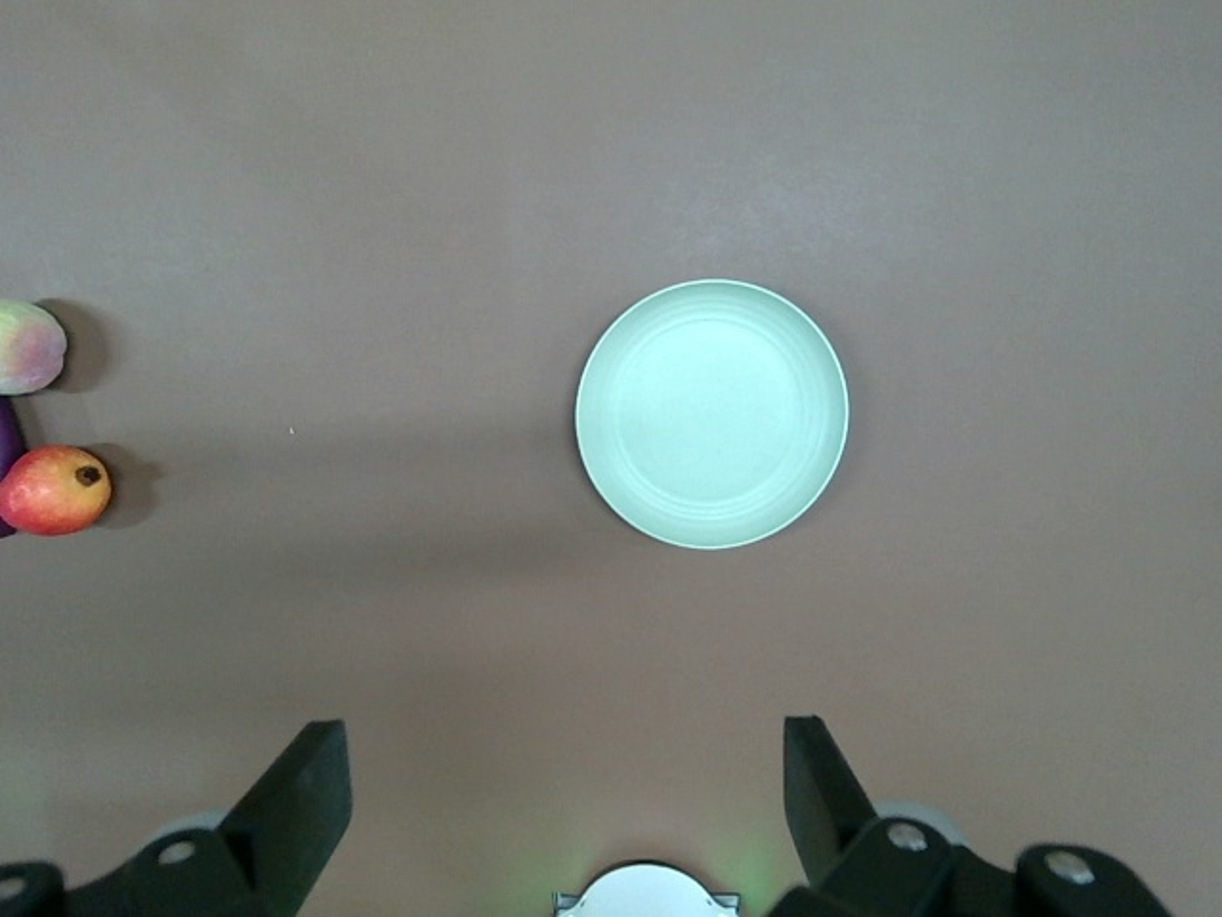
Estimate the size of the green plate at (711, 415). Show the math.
Physical size ~ 22.7 cm
Opposite edges: (575, 414), (848, 414)
Size in the image = 848 - 575 = 273 px
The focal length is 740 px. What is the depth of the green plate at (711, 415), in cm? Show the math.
Depth = focal length * physical size / size in the image = 740 * 22.7 / 273 = 61.5 cm
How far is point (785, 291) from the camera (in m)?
0.61
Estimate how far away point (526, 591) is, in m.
0.67
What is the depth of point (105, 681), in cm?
71.0
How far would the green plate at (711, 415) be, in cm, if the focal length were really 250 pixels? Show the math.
Depth = focal length * physical size / size in the image = 250 * 22.7 / 273 = 20.8 cm
